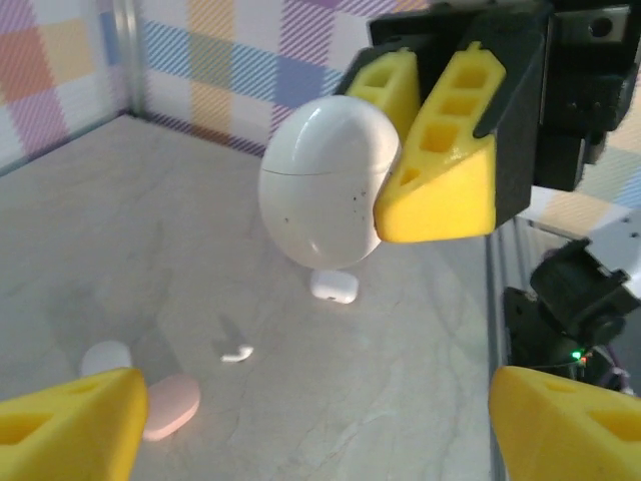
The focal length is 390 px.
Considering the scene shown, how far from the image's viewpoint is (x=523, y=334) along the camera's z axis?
0.465m

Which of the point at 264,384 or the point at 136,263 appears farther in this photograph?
the point at 136,263

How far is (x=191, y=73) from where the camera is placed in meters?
0.754

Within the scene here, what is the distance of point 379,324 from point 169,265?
0.268 meters

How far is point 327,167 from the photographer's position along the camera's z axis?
0.334 ft

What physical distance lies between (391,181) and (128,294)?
41.5 centimetres

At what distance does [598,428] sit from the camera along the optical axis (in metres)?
0.063

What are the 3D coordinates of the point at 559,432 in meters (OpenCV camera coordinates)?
(0.043, 0.033, 0.068)

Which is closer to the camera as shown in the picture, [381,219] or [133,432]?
[133,432]

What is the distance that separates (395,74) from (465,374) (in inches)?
15.45

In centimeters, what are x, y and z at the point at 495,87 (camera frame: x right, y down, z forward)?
(5.2, -4.4, 11.2)

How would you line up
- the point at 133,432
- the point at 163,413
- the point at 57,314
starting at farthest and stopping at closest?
the point at 57,314 > the point at 163,413 > the point at 133,432

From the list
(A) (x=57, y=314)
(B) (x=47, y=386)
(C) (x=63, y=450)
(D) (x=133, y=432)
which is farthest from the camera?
(A) (x=57, y=314)

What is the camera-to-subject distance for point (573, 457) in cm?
6.4

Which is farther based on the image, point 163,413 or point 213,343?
point 213,343

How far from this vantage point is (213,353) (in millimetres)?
408

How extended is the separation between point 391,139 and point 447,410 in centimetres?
37.3

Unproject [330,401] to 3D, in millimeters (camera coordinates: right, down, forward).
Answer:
(15, 158, 389)

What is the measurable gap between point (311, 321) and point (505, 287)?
0.298 meters

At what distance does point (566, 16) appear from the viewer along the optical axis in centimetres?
12.4

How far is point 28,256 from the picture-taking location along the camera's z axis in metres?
0.463

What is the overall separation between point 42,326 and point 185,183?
0.299m

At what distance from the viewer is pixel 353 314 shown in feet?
1.571
